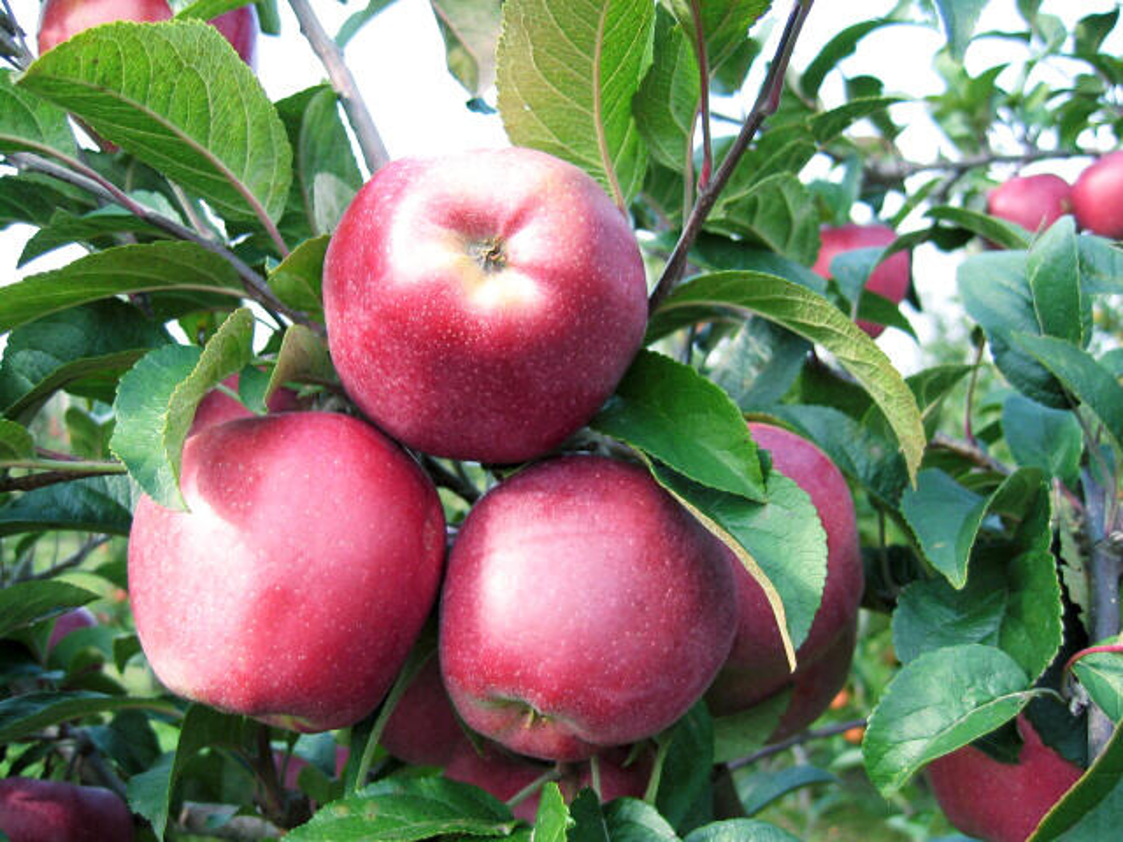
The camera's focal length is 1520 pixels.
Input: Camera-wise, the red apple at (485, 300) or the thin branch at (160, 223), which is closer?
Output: red apple
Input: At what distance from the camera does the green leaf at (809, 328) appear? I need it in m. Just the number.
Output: 0.379
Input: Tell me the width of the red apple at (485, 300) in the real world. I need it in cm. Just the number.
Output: 7.1
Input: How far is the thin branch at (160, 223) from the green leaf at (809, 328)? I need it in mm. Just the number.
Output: 167
